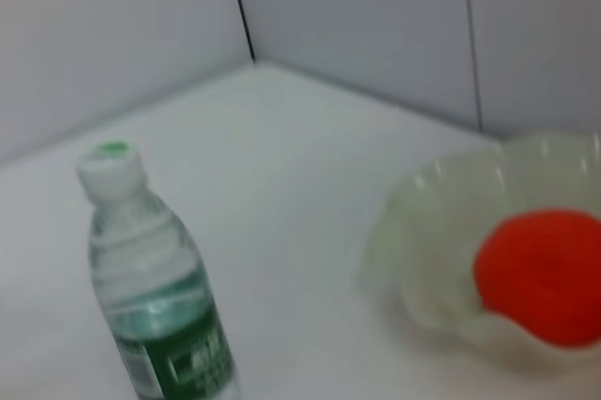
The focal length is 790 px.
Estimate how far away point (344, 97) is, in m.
0.847
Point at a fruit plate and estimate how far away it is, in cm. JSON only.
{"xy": [445, 209], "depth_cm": 54.3}
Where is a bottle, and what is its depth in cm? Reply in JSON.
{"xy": [151, 289], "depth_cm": 40.6}
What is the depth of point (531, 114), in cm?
65.8
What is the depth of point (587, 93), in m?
0.601
